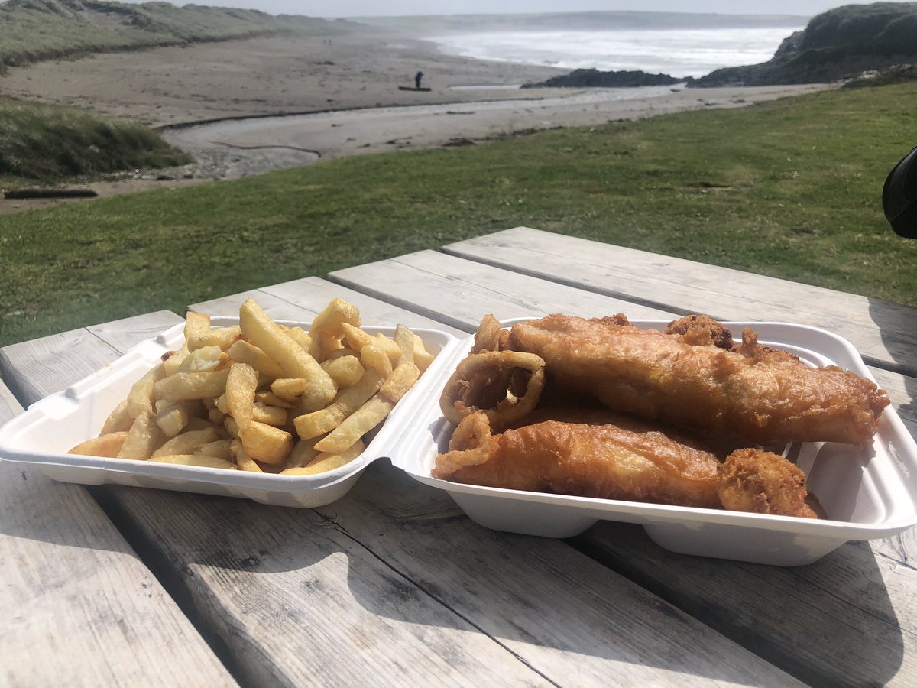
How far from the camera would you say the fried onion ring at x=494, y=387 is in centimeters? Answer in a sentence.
Seen from the camera, the fried onion ring at x=494, y=387 lies at a depth of 49.9 cm.
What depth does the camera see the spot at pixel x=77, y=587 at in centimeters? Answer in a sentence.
The spot at pixel x=77, y=587 lies at roughly 45.3 cm from the camera.
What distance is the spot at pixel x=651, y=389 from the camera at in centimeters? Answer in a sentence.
The depth of the spot at pixel x=651, y=389 is 46.3 cm.
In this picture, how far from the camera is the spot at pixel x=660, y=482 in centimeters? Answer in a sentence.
From the look of it, the spot at pixel x=660, y=482 is 42.3 cm from the camera.
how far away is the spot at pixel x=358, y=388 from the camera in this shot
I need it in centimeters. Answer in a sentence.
The distance from the camera to the spot at pixel x=358, y=388 comes out to 53.1 cm.
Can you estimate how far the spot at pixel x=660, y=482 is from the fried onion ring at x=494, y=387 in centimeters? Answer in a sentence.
In the real scene, the fried onion ring at x=494, y=387 and the spot at pixel x=660, y=482 are separated by 11.6 cm, point to point.
